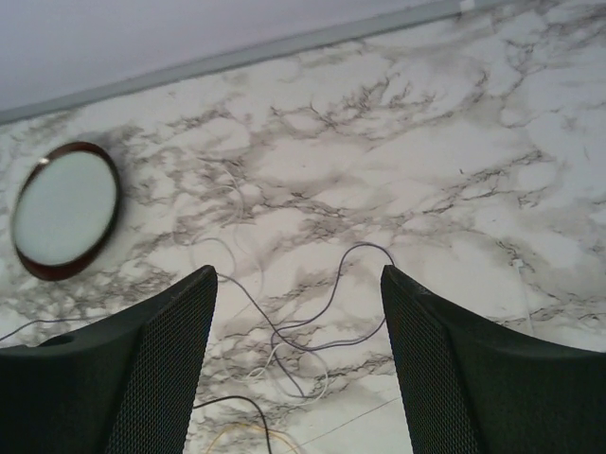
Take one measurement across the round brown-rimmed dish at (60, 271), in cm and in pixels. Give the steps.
Real size ~ 20.2 cm
Edges: (32, 273), (100, 148)
Size in the image = sqrt((100 - 32)**2 + (273 - 148)**2) = 142 px
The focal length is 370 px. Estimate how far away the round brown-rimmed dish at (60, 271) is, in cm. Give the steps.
Distance from the camera = focal length * real size / size in the image = 370 * 20.2 / 142 = 52.6 cm
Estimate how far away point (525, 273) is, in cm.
34.6
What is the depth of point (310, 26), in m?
0.488
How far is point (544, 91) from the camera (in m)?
0.373
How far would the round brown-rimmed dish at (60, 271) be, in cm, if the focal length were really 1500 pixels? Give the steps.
Distance from the camera = focal length * real size / size in the image = 1500 * 20.2 / 142 = 213.4 cm
